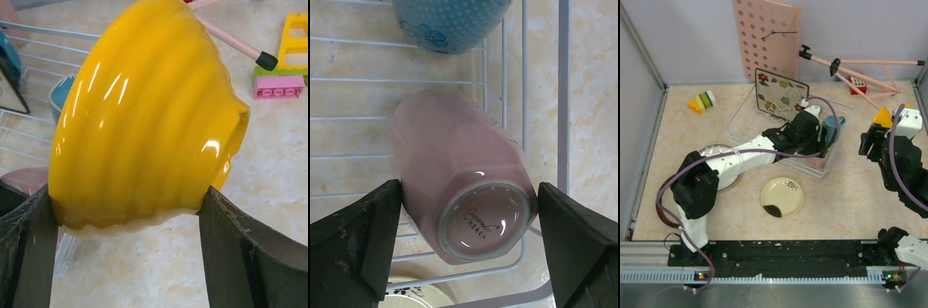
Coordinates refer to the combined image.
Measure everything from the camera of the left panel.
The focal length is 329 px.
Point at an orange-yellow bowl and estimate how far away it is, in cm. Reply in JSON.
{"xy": [145, 105], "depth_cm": 11.4}
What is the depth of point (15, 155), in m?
0.502
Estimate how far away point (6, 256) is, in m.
0.080
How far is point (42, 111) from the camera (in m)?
0.529
